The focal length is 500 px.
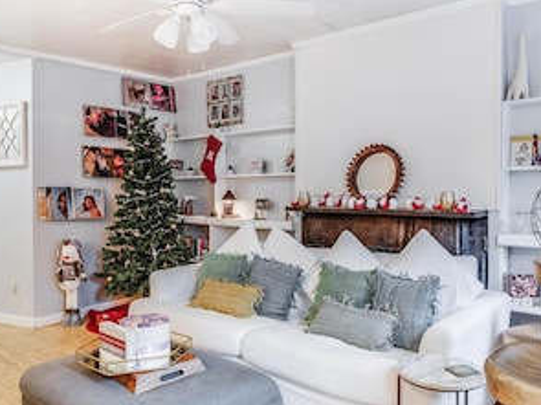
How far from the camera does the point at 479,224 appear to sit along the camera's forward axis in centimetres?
340

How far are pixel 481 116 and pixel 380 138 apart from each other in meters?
0.81

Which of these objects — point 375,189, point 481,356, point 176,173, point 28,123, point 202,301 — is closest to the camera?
point 481,356

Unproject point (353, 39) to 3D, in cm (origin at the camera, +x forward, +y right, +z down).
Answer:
(412, 70, -136)

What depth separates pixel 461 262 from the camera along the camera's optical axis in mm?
3025

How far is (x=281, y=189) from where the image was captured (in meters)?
5.07

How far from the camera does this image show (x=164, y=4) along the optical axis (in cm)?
326

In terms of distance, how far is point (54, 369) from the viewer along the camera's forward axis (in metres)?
2.37

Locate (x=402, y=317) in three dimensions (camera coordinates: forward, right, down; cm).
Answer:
(261, 70, 61)

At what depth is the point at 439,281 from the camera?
8.90 ft

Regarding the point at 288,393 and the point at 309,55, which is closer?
the point at 288,393

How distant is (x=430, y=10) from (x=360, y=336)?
8.07 ft

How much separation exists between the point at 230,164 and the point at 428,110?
2.41 m

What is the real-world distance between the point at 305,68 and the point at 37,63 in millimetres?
2529

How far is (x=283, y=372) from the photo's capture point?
8.68 feet

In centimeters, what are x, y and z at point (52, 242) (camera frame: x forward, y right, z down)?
(499, -210, 39)

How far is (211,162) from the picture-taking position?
5.48 metres

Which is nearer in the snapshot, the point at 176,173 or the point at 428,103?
the point at 428,103

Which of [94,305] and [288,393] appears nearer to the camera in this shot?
[288,393]

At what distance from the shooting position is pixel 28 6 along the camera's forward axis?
142 inches

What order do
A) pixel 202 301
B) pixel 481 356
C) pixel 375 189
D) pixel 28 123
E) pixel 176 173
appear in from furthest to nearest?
pixel 176 173 > pixel 28 123 > pixel 375 189 > pixel 202 301 > pixel 481 356

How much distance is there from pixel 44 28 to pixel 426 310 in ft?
11.8

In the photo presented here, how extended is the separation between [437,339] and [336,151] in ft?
7.25
